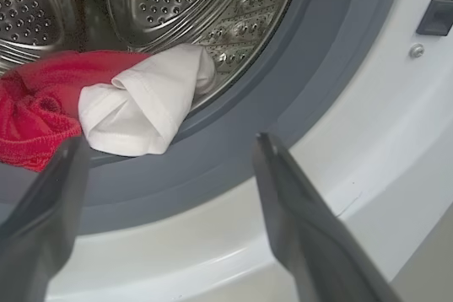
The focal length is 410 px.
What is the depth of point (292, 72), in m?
0.269
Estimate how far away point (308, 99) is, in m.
0.260
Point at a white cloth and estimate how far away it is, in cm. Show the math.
Position in the image: (133, 109)
Endpoints: (134, 66), (170, 143)
Apparent size = sqrt((170 - 134)^2 + (143 - 66)^2) = 85 px
True size: about 6.5 cm
Distance = focal length * true size / apparent size = 410 * 6.5 / 85 = 31.4 cm
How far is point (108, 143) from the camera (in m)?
0.324
